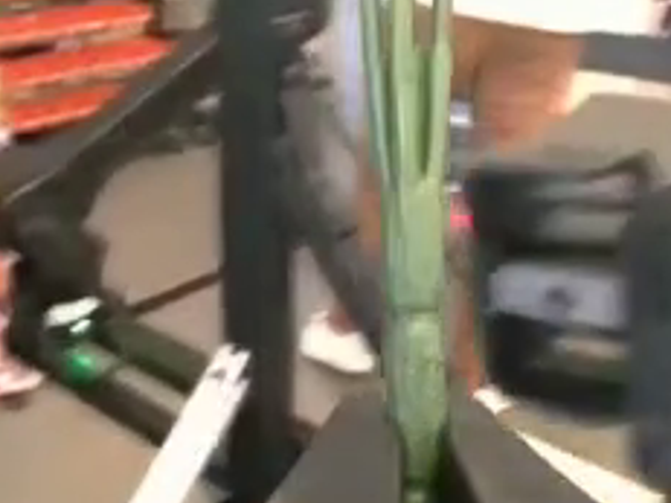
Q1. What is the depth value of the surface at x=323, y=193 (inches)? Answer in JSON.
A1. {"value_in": 18.4}

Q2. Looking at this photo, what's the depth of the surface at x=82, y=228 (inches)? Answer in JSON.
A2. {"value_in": 27.2}

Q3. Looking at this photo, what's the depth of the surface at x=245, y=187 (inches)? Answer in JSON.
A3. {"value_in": 19.1}

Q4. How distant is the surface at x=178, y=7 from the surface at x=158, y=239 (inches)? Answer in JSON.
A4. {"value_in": 51.9}

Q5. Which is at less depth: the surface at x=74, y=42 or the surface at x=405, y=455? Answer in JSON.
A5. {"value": "surface at x=405, y=455"}

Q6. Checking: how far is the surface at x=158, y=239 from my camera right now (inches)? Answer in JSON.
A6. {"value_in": 124.8}

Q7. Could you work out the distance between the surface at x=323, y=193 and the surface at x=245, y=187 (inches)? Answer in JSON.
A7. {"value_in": 1.7}

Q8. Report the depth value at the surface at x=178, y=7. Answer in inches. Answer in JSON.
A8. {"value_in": 158.5}

